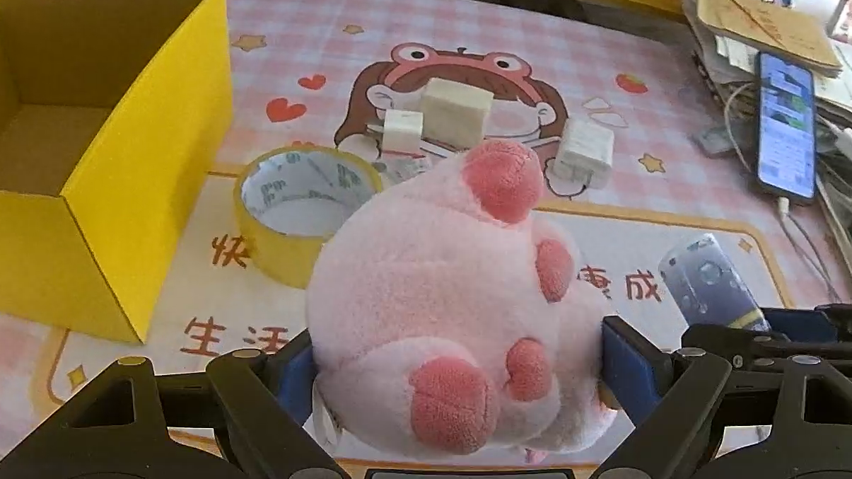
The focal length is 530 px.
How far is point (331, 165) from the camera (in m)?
0.328
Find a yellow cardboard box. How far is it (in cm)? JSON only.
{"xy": [63, 127], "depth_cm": 34.2}
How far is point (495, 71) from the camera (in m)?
0.512
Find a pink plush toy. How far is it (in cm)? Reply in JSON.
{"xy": [452, 318], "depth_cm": 11.4}
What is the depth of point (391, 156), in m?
0.392
